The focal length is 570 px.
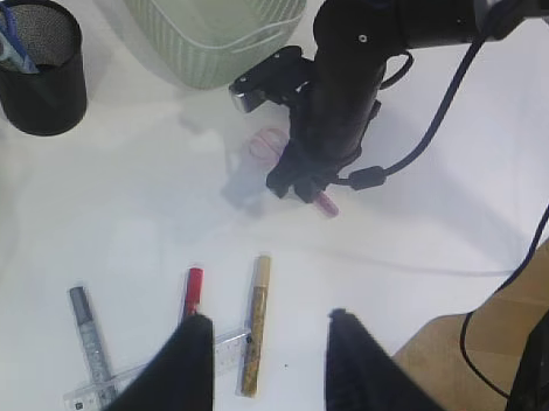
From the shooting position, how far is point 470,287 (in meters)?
0.608

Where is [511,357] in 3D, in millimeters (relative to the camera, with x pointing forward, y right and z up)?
(1505, 607, -392)

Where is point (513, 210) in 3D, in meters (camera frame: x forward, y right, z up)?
(0.659, 0.269, -0.006)

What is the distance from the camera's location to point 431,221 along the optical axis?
0.628m

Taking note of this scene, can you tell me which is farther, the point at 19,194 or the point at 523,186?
the point at 523,186

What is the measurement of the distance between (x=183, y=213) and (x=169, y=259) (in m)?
0.050

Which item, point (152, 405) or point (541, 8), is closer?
point (152, 405)

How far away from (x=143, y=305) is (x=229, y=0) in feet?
1.227

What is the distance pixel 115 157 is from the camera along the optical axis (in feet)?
1.877

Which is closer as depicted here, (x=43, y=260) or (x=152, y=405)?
(x=152, y=405)

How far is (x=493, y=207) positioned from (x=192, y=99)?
35.6 centimetres

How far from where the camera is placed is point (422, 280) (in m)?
0.597

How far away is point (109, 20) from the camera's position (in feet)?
2.083

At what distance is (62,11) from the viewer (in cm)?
50.8

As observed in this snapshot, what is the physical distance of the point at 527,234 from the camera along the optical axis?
0.651m

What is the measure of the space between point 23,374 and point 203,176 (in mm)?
243

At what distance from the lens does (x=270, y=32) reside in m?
0.569

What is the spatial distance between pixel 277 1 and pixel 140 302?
356 millimetres

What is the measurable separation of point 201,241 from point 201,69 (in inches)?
6.82

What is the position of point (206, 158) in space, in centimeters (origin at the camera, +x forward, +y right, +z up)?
(59.6, -7.1, 4.9)

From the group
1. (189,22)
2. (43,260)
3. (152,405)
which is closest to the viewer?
(152,405)

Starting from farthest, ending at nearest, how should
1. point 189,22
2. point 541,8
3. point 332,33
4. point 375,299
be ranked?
point 189,22 > point 375,299 > point 332,33 > point 541,8

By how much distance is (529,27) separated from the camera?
783 millimetres
